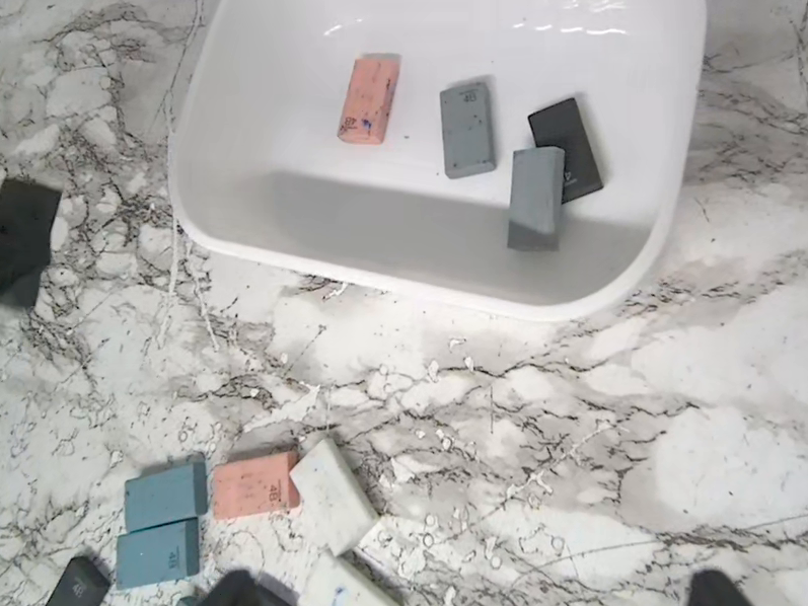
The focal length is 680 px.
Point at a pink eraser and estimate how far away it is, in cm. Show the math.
Location: (375, 69)
Opposite edges: (359, 143), (378, 56)
Span in pixels = √((378 - 359)² + (143 - 56)²) = 89 px
Physical span ≈ 5.0 cm
Depth = focal length · physical span / span in pixels = 680 · 5.0 / 89 = 38.2 cm
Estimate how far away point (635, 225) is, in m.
0.319
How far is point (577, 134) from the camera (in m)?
0.333
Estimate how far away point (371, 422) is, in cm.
34.0
